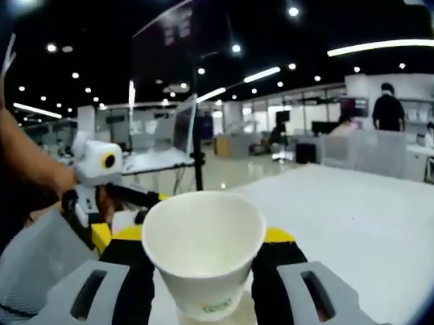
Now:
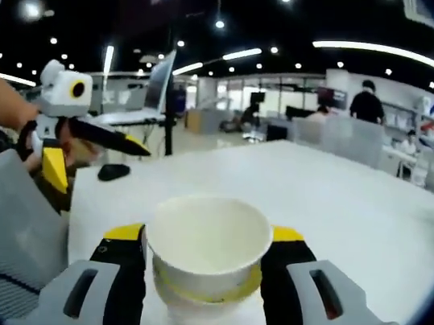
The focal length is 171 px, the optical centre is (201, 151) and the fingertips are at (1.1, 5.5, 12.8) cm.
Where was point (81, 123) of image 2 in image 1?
[116, 187]
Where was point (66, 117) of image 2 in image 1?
[102, 184]
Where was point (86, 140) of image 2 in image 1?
[122, 200]
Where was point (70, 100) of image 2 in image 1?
[103, 171]
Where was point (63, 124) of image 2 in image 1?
[100, 190]
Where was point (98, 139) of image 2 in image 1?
[134, 199]
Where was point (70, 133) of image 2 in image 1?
[107, 195]
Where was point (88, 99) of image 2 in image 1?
[119, 166]
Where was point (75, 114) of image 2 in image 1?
[109, 181]
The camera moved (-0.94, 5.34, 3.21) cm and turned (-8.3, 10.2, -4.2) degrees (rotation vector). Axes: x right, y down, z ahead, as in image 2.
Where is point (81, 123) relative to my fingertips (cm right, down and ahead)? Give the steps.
In image 1: (116, 187)
Lens distortion: too large to triangulate
Depth ≈ 20.2 cm
Right of the camera ≈ -17.4 cm
Down from the camera ≈ -4.0 cm
Offset = (right, down, depth) - fingertips = (-17.4, -4.0, 20.2) - (1.1, 5.5, 12.8) = (-18.5, -9.5, 7.4) cm
Between the fingers? no
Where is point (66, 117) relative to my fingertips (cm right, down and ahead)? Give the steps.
In image 1: (102, 184)
Lens distortion: too large to triangulate
Depth ≈ 17.9 cm
Right of the camera ≈ -18.8 cm
Down from the camera ≈ -4.7 cm
Offset = (right, down, depth) - fingertips = (-18.8, -4.7, 17.9) - (1.1, 5.5, 12.8) = (-19.9, -10.2, 5.1) cm
Between the fingers? no
